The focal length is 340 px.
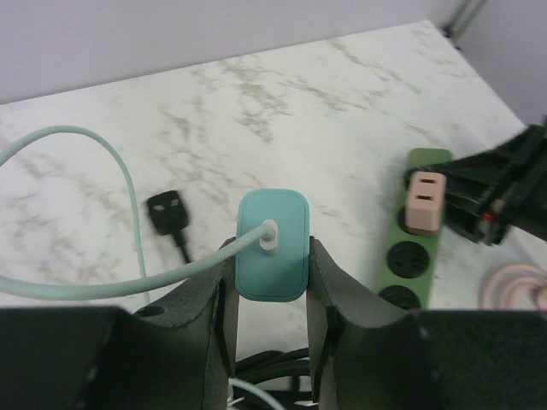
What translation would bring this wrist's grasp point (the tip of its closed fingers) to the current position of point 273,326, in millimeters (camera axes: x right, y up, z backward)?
(-3, -87, -144)

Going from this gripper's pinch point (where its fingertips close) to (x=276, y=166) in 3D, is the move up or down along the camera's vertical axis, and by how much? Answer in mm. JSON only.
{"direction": "up", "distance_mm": 62}

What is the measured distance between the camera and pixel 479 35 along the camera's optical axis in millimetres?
555

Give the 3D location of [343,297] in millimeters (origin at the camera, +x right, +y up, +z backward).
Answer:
(16, -23, -85)

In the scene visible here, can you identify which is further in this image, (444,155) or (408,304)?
(444,155)

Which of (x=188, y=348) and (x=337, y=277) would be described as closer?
(x=188, y=348)

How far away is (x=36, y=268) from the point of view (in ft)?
0.92

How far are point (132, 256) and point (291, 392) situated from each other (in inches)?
6.96

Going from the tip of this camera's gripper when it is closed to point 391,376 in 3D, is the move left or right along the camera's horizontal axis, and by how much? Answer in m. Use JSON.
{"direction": "right", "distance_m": 0.019}

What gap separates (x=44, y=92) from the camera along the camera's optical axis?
0.35 metres

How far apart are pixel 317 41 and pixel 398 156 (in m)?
0.21

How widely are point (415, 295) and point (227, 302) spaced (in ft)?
0.73

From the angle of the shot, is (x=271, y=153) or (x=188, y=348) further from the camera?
(x=271, y=153)

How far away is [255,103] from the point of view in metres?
0.40

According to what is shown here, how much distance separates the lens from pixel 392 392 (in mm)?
52

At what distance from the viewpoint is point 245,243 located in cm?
11.2

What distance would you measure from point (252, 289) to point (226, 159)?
0.26 m

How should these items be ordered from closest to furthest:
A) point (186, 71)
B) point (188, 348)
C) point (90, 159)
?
1. point (188, 348)
2. point (90, 159)
3. point (186, 71)

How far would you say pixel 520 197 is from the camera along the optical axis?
28.0 centimetres

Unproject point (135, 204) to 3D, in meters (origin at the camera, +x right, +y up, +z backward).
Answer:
(-0.137, 0.002, -0.319)

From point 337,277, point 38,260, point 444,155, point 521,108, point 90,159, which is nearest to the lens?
point 337,277

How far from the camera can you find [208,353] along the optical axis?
0.08 m

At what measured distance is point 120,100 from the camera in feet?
1.22

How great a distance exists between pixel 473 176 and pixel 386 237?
10.1cm

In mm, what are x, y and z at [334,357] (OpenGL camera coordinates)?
(14, -38, -83)

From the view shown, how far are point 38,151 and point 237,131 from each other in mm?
200

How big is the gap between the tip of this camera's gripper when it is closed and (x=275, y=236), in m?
0.03
